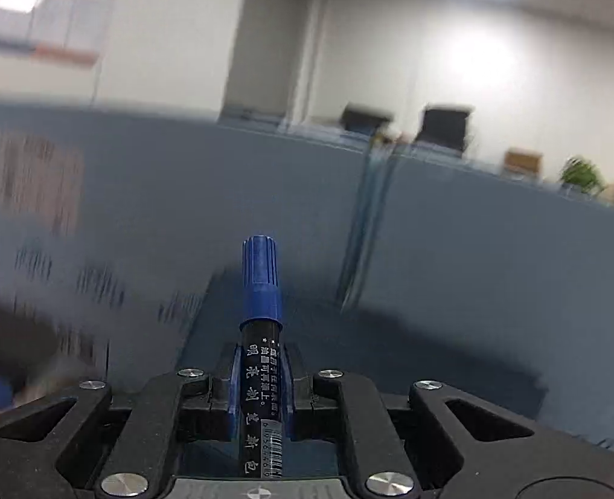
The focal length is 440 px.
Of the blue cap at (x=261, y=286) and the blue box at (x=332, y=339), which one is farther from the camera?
The blue box.
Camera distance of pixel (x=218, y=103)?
About 310.1 cm.
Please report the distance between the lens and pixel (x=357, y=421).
About 7.6 cm.
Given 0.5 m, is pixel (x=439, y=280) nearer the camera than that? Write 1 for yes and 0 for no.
1
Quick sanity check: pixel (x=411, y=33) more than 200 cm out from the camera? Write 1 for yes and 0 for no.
1
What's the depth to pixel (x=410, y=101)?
About 372.8 cm.
